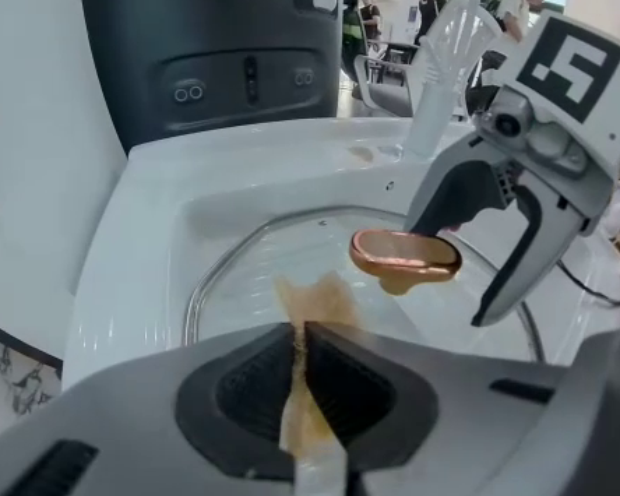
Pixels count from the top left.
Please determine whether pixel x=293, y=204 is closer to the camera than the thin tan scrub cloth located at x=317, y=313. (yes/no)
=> no
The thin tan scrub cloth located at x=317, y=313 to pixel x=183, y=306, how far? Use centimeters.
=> Approximately 10.9 cm.
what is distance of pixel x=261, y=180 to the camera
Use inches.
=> 9.1 in.
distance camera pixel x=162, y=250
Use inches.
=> Its depth is about 6.2 in.
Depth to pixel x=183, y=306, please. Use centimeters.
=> I'd estimate 15.1 cm.
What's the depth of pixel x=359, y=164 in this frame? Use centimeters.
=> Roughly 27.6 cm from the viewpoint.
